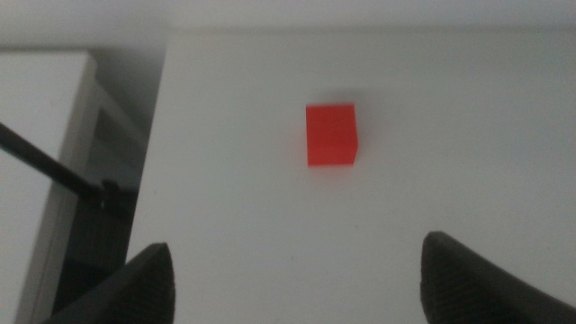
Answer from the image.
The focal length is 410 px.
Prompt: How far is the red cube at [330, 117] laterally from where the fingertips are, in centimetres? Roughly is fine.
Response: Maybe 4 centimetres right.

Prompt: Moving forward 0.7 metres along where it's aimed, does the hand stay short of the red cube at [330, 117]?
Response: No.

